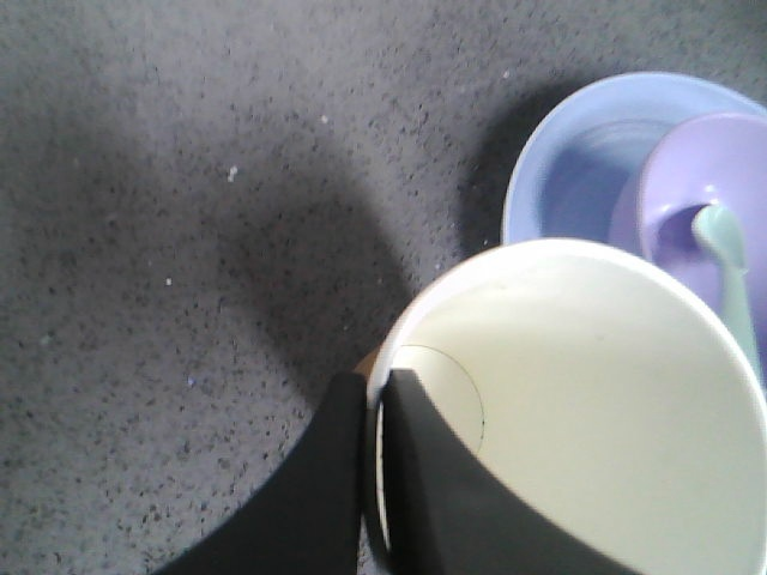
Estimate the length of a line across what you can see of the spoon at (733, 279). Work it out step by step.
Physical span ≈ 7.6 cm
Opposite edges: (708, 206), (758, 351)
Apparent span = √((758 − 708)² + (351 − 206)²) = 153 px
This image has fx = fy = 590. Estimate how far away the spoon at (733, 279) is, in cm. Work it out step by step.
Distance from the camera = focal length × physical span ÷ apparent span = 590 × 7.6 ÷ 153 = 29.3 cm
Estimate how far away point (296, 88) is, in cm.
29.6
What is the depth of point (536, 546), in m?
0.063
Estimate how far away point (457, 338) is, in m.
0.179
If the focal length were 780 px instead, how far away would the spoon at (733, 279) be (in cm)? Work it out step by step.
Distance from the camera = focal length × physical span ÷ apparent span = 780 × 7.6 ÷ 153 = 38.7 cm
